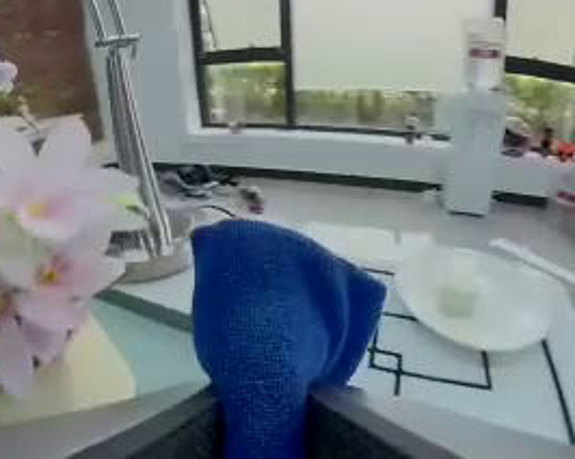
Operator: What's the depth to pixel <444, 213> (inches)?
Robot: 88.9 inches
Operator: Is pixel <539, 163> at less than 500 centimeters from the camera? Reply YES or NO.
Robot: YES
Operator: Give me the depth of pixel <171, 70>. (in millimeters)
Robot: 2701 millimeters
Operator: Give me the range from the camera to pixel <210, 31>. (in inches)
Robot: 108.2 inches
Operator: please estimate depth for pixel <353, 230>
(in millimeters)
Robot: 2053 millimeters
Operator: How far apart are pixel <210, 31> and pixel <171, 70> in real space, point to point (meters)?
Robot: 0.535 meters
